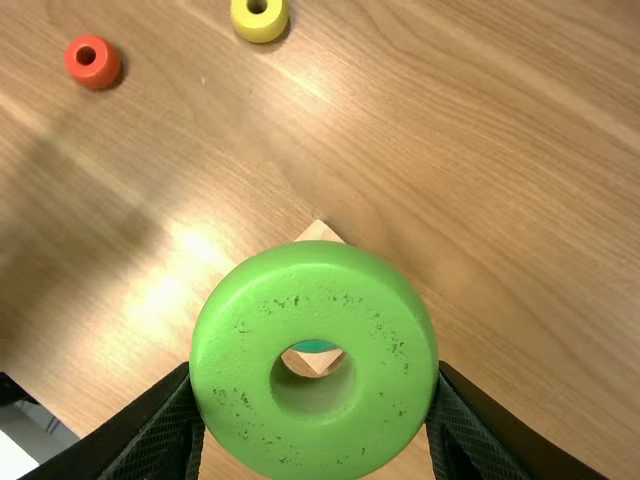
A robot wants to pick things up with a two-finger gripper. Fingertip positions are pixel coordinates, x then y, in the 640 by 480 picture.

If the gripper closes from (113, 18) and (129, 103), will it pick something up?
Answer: No

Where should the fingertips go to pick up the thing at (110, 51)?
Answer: [[73, 94], [123, 40]]

